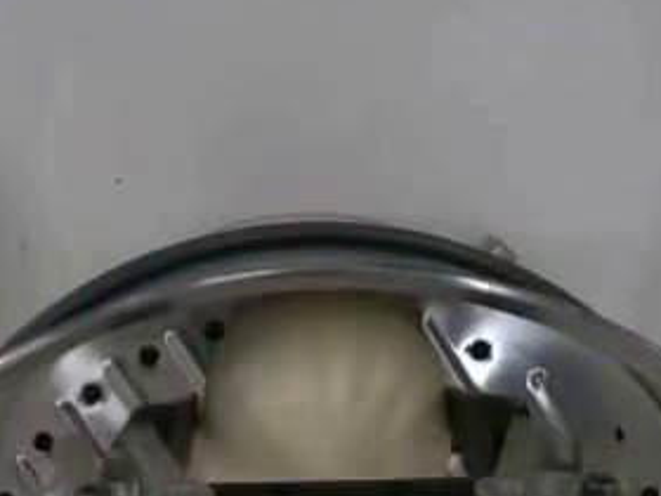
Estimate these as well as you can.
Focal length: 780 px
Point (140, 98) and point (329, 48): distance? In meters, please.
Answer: 0.096 metres.
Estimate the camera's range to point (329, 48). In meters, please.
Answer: 0.382 metres.
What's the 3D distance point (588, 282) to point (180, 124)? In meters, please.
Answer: 0.223 metres.
